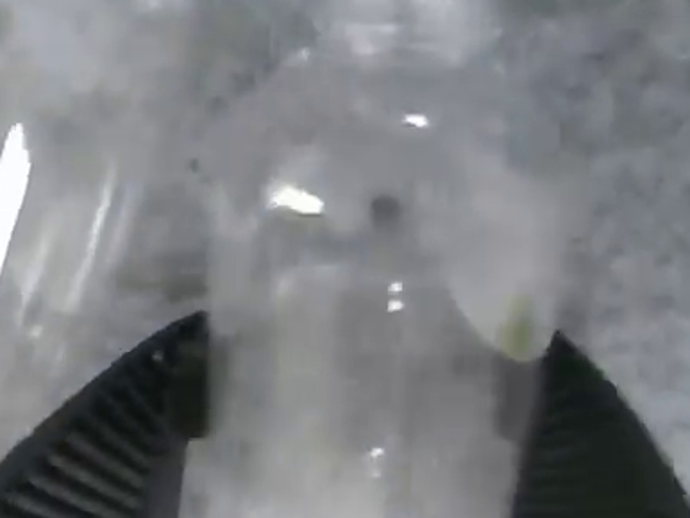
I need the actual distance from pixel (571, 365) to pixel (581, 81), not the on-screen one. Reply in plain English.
Looks like 4 cm.
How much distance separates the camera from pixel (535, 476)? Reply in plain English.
Depth: 10 cm.
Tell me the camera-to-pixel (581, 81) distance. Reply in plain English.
Maybe 11 cm.
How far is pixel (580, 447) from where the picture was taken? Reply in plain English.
Approximately 10 cm.
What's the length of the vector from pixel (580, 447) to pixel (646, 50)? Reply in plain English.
Roughly 5 cm in a straight line.
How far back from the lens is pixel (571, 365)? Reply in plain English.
Its depth is about 12 cm.
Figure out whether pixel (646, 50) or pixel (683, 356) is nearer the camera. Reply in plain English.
Pixel (646, 50) sits closer.
